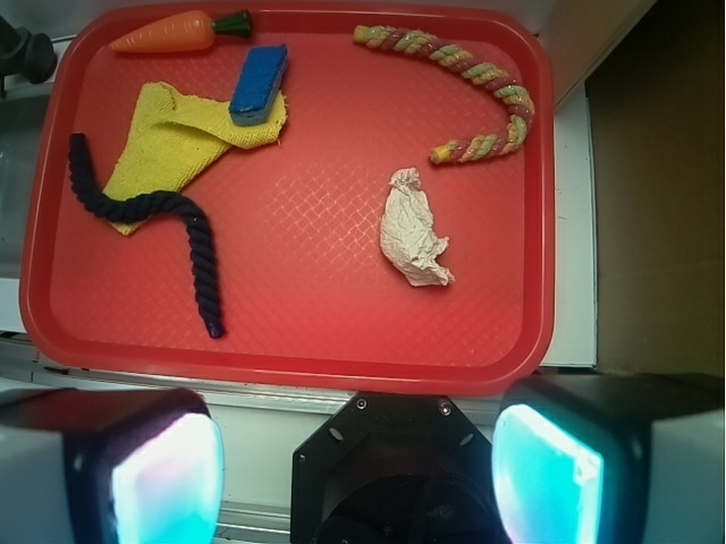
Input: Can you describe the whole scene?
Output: A red tray with rounded corners sits on a pale surface, holding a handful of small items such as a carrot, two twisted ropes, a yellow cloth, a blue block and a crumpled white wad. Parts of a gripper with two brightly glowing tips show along the bottom edge. A brown area fills the right side.
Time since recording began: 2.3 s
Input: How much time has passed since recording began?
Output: 2.3 seconds
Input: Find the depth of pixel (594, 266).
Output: Approx. 28.6 centimetres
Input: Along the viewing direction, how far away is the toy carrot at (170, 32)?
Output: Approx. 28.9 centimetres
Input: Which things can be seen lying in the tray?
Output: A carrot, a blue block, a yellow cloth, a dark rope, a multicoloured rope and a crumpled white wad.
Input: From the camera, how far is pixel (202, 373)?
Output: Approx. 27.2 centimetres
